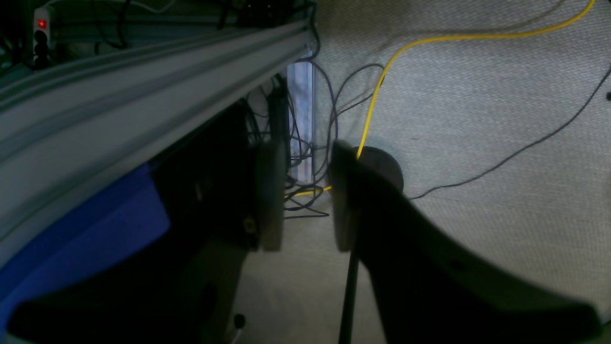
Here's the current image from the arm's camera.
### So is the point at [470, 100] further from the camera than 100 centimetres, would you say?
nope

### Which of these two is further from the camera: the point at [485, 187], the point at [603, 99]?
the point at [485, 187]

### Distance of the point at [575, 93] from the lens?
47.3 centimetres

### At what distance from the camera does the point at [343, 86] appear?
58.3 centimetres

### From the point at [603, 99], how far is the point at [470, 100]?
21.0 centimetres

